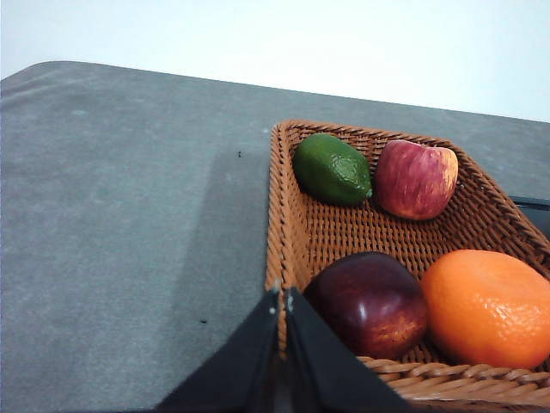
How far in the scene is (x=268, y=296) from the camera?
4.68 inches

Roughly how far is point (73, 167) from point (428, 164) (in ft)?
1.11

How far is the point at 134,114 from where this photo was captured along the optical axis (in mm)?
524

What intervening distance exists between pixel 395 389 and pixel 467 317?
0.241ft

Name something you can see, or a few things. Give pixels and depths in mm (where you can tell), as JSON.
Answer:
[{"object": "red-yellow apple", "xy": [415, 179], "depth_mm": 333}, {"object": "dark red apple", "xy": [369, 305], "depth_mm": 197}, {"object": "orange", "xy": [486, 308], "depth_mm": 208}, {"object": "basket", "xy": [297, 233]}]

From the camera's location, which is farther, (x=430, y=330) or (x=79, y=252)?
(x=79, y=252)

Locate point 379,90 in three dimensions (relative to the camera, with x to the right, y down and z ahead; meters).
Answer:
(0.172, -0.212, 0.722)

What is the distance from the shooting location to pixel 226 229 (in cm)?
34.1

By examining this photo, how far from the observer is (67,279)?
27.1 centimetres

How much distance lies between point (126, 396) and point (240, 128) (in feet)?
1.26

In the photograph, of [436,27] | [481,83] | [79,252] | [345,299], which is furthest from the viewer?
[481,83]

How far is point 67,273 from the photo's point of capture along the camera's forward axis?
0.28m

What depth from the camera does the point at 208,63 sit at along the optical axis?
68.7cm

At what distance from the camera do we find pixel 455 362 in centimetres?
22.9

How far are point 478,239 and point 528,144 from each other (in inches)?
16.42

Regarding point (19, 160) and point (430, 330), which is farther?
point (19, 160)

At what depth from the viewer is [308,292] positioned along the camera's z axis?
0.23 m

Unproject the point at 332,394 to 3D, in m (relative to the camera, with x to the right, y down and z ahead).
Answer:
(0.008, 0.035, 0.072)
